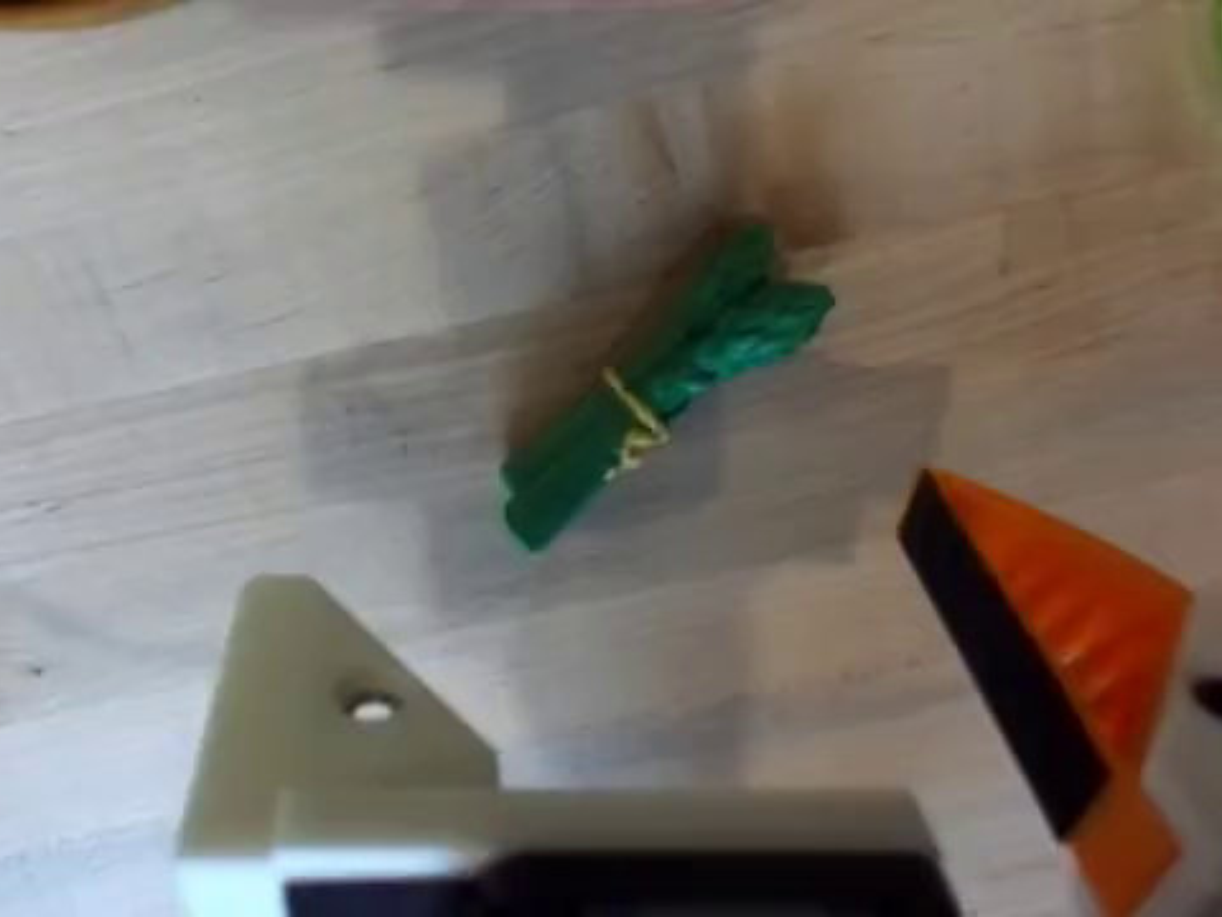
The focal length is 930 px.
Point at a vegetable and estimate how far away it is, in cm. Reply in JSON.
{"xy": [663, 385], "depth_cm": 23.4}
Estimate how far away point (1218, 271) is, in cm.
25.2
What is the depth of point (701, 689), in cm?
29.4
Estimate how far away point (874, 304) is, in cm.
25.1
